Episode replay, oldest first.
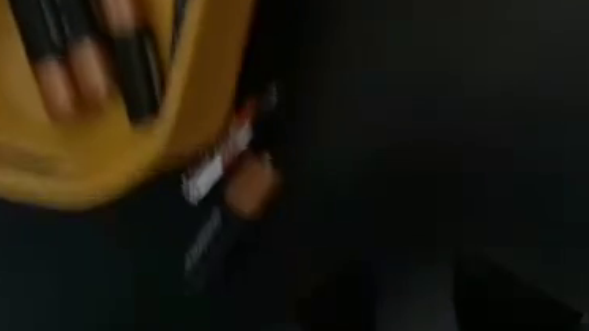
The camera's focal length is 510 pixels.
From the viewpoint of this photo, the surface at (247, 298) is 0.181 meters away.
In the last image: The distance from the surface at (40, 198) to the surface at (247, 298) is 0.076 meters.
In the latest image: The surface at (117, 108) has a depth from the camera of 0.182 meters.
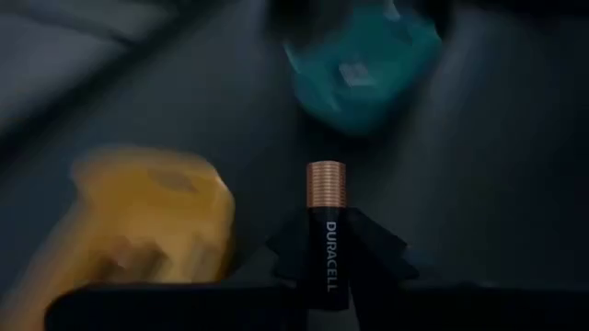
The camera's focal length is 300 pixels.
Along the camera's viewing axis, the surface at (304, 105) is 0.307 meters out.
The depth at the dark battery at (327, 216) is 0.099 meters.
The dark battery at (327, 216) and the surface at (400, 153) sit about 0.199 meters from each other.
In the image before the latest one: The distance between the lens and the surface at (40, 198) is 0.133 meters.
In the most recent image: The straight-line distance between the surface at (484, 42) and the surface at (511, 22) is 0.077 meters.
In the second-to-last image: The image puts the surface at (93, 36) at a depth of 0.176 meters.
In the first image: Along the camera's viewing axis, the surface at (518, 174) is 0.157 meters out.
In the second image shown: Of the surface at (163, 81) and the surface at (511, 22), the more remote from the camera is the surface at (511, 22).
